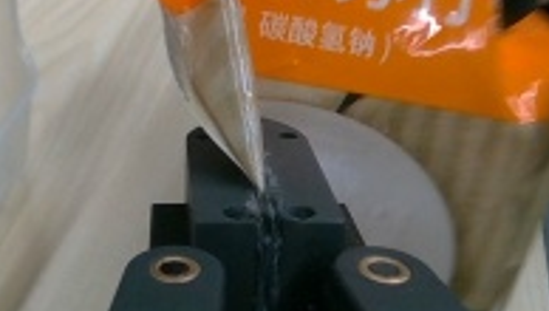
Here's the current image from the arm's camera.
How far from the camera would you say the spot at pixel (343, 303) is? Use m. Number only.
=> 0.071
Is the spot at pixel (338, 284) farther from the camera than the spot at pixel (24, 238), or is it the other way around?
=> spot at pixel (24, 238)
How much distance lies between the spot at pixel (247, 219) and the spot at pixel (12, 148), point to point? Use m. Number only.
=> 0.167
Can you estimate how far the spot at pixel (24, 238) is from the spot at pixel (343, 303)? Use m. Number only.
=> 0.187
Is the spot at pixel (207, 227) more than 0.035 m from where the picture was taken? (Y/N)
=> Y
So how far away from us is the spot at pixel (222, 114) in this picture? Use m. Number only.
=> 0.090
